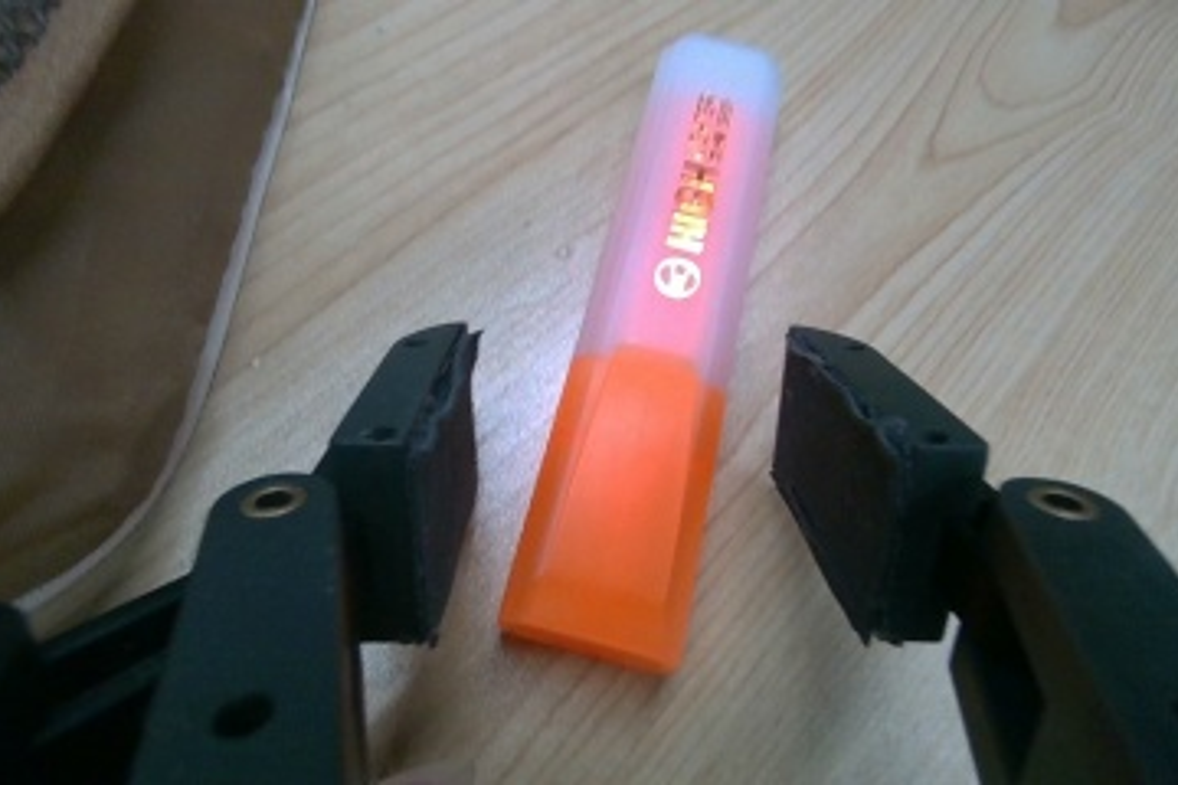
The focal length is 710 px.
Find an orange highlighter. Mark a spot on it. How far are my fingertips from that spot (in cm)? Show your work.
Where the fingertips would meet: pixel (646, 405), depth ≈ 11.2 cm
Orange highlighter: pixel (600, 590), depth ≈ 8.9 cm
Ahead = object depth - fingertip depth = 8.9 - 11.2 = -2.3 cm
Right of the fingertips ≈ -0.8 cm
Down from the fingertips ≈ 2.3 cm
Total distance = √(ahead² + right² + down²) = √((-2.3)² + (-0.8)² + 2.3²) = 3.3 cm
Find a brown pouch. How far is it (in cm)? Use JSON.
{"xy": [70, 246], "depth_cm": 8.8}
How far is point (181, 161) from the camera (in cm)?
10.8
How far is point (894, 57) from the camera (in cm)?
16.8
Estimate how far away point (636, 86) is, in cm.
15.4
